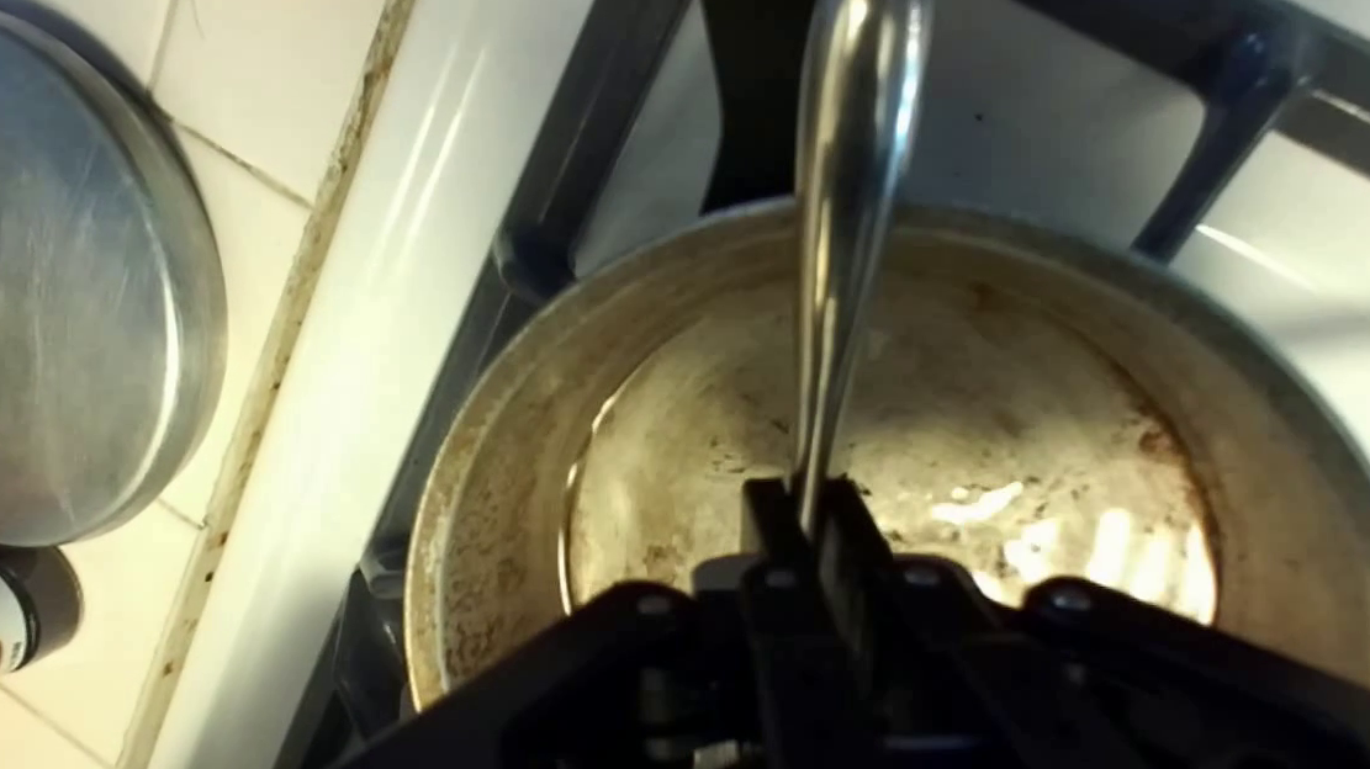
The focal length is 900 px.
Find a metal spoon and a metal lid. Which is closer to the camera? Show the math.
Metal spoon: pixel (868, 37), depth ~ 13.6 cm
Metal lid: pixel (30, 409), depth ~ 26.7 cm
Comparison: 13.6 < 26.7
Answer: metal spoon
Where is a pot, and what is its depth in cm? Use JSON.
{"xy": [1088, 438], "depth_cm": 17.3}
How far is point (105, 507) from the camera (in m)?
0.271
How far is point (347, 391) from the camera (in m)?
0.269
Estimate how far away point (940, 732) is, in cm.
10.5
